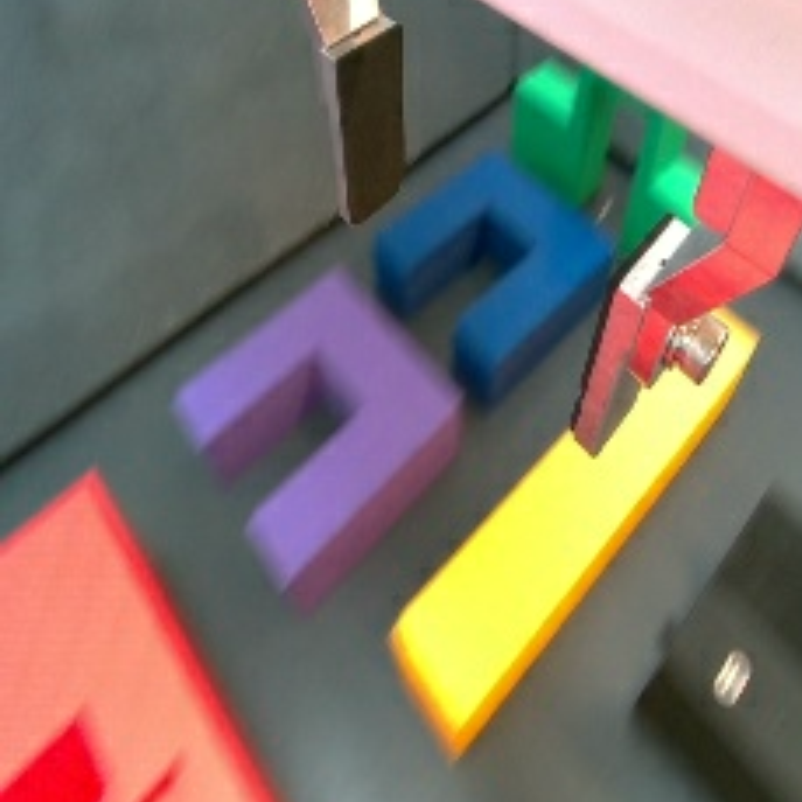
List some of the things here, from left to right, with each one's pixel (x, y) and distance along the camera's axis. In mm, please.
- purple U-shaped block: [401, 425]; 254 mm
- yellow block: [488, 614]; 205 mm
- blue U-shaped block: [555, 264]; 302 mm
- green block: [562, 120]; 349 mm

